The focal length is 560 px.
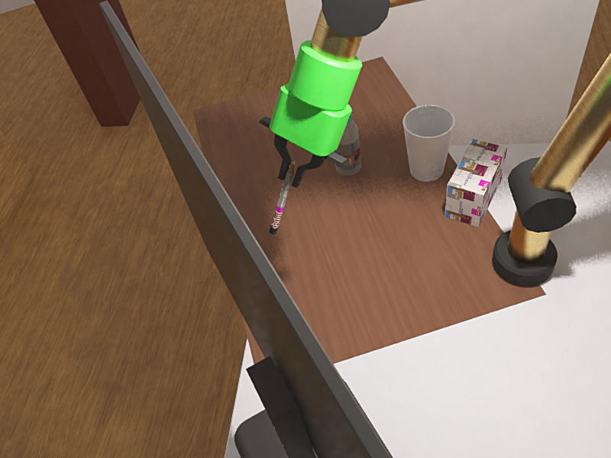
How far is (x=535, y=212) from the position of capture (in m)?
0.723

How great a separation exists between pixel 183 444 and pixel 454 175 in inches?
47.94

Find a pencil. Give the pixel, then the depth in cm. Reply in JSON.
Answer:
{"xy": [282, 200], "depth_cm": 73.7}

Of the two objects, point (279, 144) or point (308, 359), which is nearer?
point (308, 359)

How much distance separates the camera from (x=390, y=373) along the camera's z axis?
786 millimetres

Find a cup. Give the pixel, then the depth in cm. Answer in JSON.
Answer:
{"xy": [428, 148], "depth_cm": 93.3}

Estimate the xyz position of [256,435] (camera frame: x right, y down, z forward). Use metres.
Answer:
(-0.065, 0.274, 0.746)

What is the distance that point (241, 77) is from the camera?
9.292 ft

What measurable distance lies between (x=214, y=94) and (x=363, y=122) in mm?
1792

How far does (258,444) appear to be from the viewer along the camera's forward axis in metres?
0.738

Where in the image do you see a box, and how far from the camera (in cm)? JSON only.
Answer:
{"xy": [475, 182], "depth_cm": 88.4}

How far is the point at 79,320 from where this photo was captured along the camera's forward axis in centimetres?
201.1

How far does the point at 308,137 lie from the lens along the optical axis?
657mm

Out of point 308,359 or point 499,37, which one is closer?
point 308,359

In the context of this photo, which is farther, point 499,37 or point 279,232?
point 499,37

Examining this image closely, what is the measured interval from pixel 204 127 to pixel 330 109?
612 mm

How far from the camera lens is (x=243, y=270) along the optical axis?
0.374 m

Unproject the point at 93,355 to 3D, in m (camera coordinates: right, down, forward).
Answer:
(-0.720, 0.429, 1.909)

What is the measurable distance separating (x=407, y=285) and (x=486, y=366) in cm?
17.0

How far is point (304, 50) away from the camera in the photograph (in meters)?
0.614
